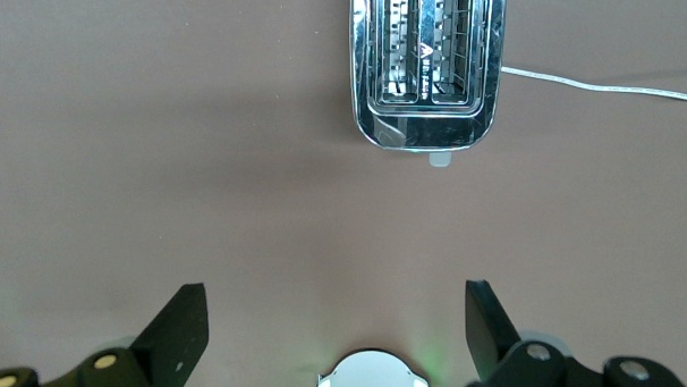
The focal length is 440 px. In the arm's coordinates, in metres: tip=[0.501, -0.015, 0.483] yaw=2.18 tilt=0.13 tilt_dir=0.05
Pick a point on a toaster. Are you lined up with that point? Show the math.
Toaster: pixel (429, 25)
Where the gripper would land: (371, 122)
Offset right in the image ≈ 0.057 m
Offset up in the image ≈ 0.099 m
Image right, in the arm's axes = (cos(yaw), sin(yaw)) = (cos(2.18), sin(2.18)) = (-0.572, 0.820)
Image up, in the arm's axes = (-sin(yaw), cos(yaw)) = (-0.820, -0.572)
Move = offset right × image right + offset up × image up = 0.057 × (-0.572, 0.820) + 0.099 × (-0.820, -0.572) = (-0.114, -0.010) m
Target = tip + move = (0.501, -0.015) + (-0.114, -0.010) = (0.387, -0.025) m
Length of the move = √((-0.114)² + (-0.010)²) = 0.114 m
Lined up (within 0.02 m)? 0.114 ≥ 0.02, so no
